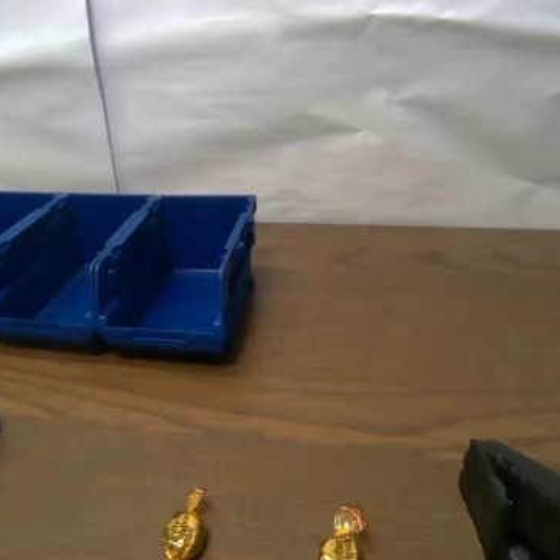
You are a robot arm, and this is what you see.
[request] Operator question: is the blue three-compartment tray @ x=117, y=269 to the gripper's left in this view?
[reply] Yes
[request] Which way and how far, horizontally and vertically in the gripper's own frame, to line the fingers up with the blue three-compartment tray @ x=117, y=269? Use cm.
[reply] Left: 9.4 cm / down: 10.4 cm
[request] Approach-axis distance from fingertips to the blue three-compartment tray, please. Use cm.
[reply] 28.0 cm
